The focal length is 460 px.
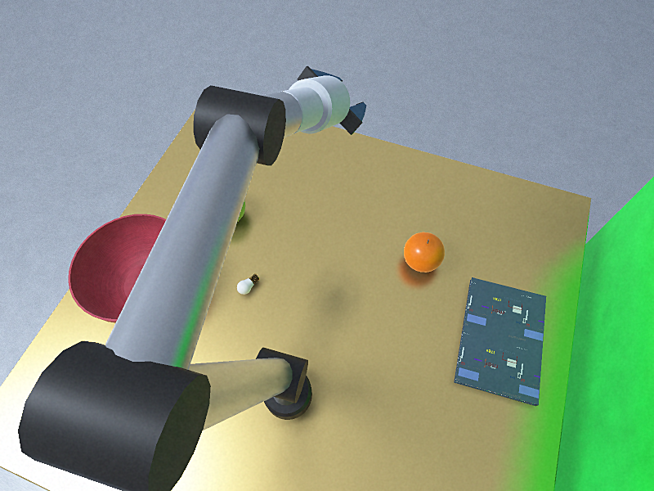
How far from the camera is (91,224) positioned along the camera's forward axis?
1.924m

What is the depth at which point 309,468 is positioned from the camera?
0.637 meters

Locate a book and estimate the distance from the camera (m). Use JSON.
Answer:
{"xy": [502, 341], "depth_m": 0.710}

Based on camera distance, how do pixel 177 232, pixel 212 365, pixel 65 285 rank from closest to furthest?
pixel 177 232 < pixel 212 365 < pixel 65 285

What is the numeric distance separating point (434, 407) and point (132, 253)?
0.556 meters

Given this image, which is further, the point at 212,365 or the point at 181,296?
the point at 212,365

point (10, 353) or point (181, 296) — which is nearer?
point (181, 296)

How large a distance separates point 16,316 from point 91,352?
1882mm

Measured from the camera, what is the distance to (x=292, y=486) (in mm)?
627

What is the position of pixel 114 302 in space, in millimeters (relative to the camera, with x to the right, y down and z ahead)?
(-349, 93, 746)

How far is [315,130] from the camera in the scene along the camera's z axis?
0.484 meters

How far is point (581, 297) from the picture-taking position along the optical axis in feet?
2.983

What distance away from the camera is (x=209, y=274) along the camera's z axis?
25.5cm

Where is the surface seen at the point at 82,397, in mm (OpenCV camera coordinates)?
(-99, 62, 185)

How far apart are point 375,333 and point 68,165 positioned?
75.28 inches

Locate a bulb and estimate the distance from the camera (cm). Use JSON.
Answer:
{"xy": [247, 284], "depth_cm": 75.0}

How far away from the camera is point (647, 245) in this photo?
719mm

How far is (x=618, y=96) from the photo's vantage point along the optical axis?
2.242 meters

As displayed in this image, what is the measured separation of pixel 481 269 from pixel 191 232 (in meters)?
0.625
